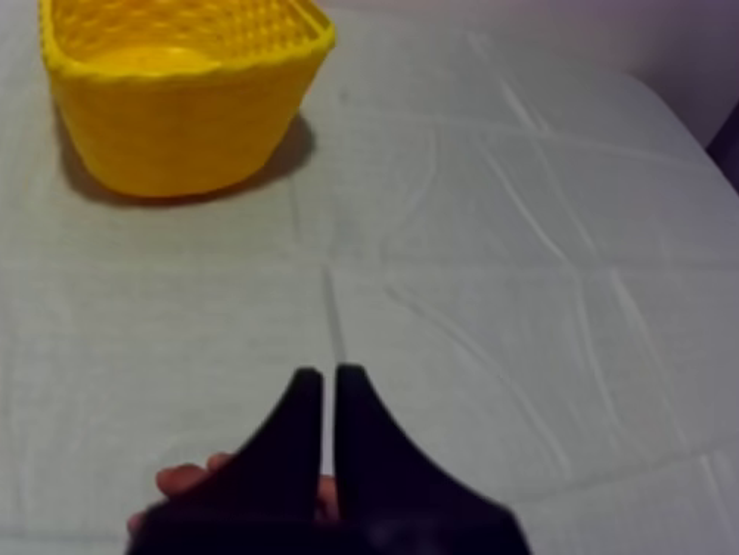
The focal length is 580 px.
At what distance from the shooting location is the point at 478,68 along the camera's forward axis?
0.575 meters

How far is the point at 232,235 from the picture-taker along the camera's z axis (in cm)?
34.3

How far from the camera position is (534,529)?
0.893ft

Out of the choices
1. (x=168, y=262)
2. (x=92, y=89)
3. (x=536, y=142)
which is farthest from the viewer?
(x=536, y=142)

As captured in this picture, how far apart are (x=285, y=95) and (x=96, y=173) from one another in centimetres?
12.7

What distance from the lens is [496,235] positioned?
0.410 metres

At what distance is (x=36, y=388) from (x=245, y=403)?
10.8 centimetres

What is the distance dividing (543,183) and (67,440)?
0.404m

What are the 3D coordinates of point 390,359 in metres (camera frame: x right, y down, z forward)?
(0.012, 0.045, 0.317)

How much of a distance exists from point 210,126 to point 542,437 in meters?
0.257

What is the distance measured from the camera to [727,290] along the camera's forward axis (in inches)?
18.30

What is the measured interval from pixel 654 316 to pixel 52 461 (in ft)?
1.354

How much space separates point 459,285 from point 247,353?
0.480ft

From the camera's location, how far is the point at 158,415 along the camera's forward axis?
0.847ft

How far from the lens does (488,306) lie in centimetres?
36.3

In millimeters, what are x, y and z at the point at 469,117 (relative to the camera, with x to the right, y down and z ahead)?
(92, -146, 505)

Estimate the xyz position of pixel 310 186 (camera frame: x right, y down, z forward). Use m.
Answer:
(-0.040, -0.062, 0.388)

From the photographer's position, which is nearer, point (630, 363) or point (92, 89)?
point (92, 89)

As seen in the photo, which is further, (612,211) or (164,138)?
(612,211)

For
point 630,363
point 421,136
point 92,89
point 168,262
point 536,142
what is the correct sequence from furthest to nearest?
point 536,142, point 421,136, point 630,363, point 168,262, point 92,89

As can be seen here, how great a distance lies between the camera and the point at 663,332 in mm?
398

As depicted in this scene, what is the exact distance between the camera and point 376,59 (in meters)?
0.526

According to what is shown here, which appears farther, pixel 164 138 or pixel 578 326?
pixel 578 326
